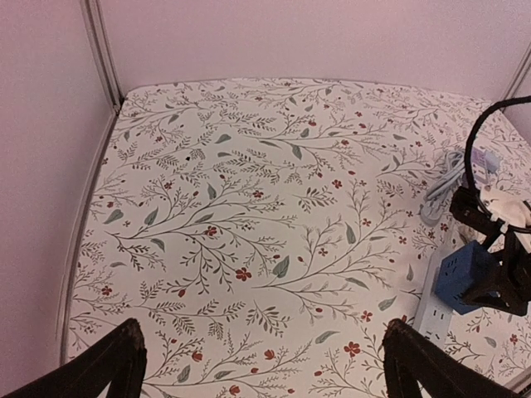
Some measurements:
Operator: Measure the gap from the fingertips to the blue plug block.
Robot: around 27.5 cm
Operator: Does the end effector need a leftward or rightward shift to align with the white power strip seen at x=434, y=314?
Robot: right
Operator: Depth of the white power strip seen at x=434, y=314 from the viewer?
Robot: around 28.8 cm
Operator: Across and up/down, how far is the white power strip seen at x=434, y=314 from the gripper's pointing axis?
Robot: right by 21.4 cm, down by 17.1 cm
